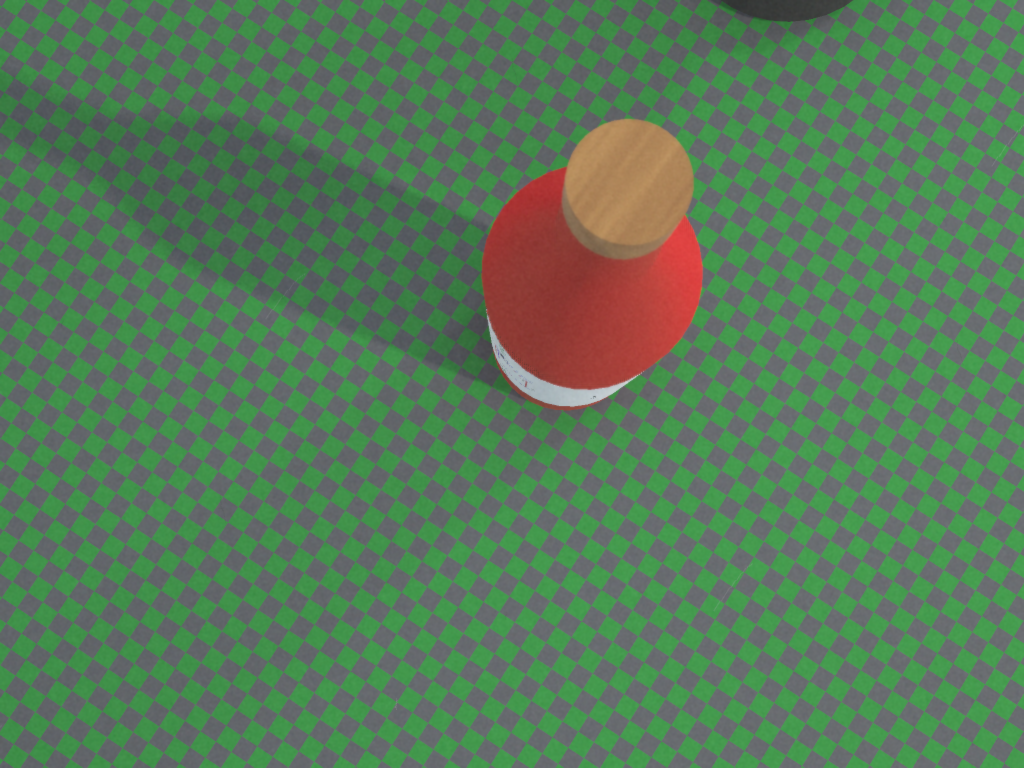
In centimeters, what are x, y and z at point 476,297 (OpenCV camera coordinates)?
(-1.9, -4.5, 54.6)

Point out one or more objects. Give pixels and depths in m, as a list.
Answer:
- bottle (594, 268): 0.278 m

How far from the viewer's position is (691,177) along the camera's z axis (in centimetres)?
24.4

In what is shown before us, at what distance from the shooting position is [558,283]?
0.312m

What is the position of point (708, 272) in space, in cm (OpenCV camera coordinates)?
(10.3, -5.8, 54.7)

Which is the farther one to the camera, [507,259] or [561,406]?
[561,406]

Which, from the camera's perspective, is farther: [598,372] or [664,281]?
[598,372]

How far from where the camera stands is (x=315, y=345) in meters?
0.544

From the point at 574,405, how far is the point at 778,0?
0.233 m

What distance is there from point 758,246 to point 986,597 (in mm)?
214

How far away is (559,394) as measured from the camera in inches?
16.93

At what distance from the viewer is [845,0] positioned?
0.543m

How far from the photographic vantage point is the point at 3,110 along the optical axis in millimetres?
553

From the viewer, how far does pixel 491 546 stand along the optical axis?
1.757 feet

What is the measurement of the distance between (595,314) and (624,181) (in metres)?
0.077

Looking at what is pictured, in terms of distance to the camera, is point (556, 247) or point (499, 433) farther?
point (499, 433)

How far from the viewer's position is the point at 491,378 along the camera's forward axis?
1.779 ft

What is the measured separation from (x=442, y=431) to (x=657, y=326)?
225 millimetres
